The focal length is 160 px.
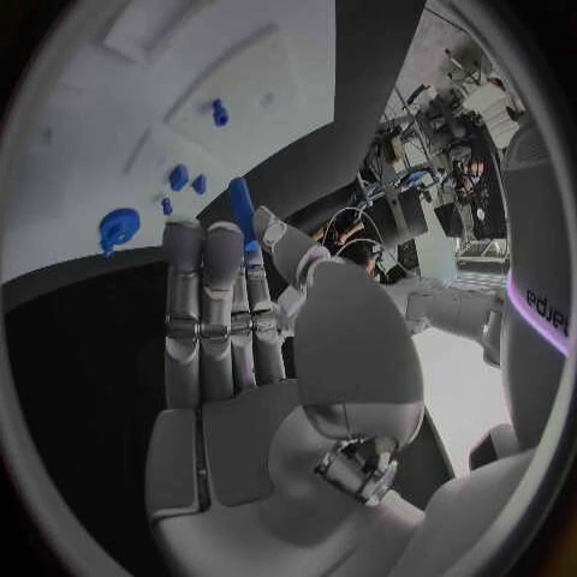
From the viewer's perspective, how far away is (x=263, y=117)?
14.8cm

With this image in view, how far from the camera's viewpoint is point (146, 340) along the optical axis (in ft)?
1.58

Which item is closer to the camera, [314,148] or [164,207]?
[164,207]

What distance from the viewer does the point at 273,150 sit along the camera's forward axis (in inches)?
8.74

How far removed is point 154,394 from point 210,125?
70.7 centimetres

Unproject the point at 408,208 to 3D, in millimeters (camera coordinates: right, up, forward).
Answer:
(893, 461, 929)

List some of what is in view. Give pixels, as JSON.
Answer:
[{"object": "blue peg", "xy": [242, 210]}]

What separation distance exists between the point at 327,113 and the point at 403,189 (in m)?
1.39

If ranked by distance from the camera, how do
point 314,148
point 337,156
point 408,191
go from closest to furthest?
1. point 314,148
2. point 337,156
3. point 408,191

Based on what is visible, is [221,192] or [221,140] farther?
[221,192]

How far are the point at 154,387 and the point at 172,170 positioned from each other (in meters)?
0.64

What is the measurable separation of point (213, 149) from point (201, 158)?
17 millimetres

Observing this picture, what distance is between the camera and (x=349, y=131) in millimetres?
240

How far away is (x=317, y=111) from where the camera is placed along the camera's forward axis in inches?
6.68

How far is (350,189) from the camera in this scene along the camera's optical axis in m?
1.20

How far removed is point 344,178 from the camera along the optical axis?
483 millimetres

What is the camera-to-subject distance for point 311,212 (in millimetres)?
1285

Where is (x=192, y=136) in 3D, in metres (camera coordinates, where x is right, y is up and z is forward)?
(-0.097, 0.126, 0.124)
